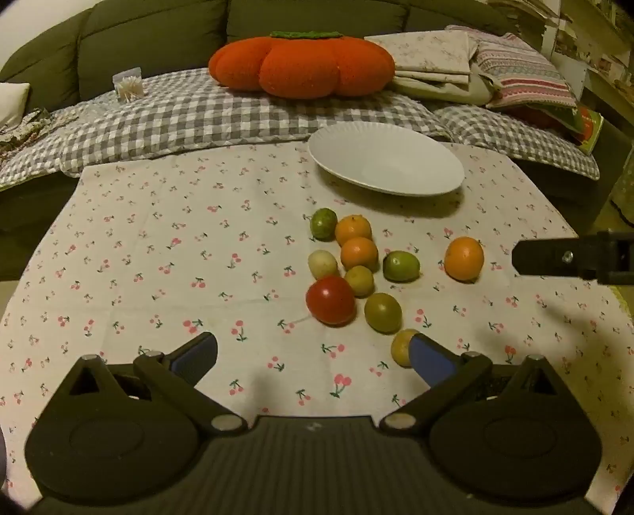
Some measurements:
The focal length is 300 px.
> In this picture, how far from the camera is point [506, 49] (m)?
Roughly 0.498 m.
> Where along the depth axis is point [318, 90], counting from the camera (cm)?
I'd say 41.3 cm.
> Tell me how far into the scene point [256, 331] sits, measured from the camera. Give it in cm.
Roughly 22.5 cm from the viewpoint.
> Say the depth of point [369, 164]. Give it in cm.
It's about 40.2 cm away.
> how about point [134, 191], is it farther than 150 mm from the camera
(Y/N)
Y
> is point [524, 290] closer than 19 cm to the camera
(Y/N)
N
